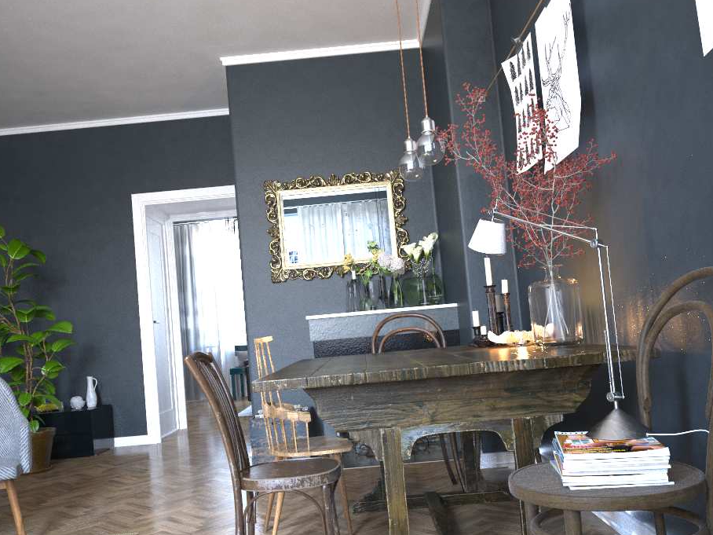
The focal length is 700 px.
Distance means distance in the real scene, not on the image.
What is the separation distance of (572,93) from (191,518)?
2.57 meters

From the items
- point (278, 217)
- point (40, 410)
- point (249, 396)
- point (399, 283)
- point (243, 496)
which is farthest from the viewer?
point (249, 396)

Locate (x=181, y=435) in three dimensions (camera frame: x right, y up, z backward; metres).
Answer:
(-1.67, -1.61, -6.59)

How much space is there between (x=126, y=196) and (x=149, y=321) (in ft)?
3.87

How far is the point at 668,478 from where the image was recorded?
1.54 meters

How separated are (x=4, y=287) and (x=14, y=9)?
201cm

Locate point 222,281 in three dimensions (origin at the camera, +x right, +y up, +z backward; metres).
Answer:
(-2.10, -0.22, -10.88)

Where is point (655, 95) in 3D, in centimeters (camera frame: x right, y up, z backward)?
(89, 51, -212)

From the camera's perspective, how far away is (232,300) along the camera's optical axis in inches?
428

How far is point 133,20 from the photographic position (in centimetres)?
461

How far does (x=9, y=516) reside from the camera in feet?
12.2

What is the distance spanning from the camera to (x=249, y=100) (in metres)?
5.34

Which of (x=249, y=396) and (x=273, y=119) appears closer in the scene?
(x=273, y=119)

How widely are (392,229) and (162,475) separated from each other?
93.1 inches

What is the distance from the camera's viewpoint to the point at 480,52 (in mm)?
4220

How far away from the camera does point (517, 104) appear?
11.1 feet

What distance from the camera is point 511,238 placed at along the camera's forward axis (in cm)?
411

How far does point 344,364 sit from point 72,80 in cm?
412

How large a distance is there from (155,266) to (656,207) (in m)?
5.53

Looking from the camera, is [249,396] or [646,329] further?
[249,396]

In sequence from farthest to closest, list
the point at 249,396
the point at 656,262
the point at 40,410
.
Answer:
1. the point at 249,396
2. the point at 40,410
3. the point at 656,262

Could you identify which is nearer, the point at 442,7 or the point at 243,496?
the point at 243,496

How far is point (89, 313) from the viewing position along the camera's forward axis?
20.8 ft
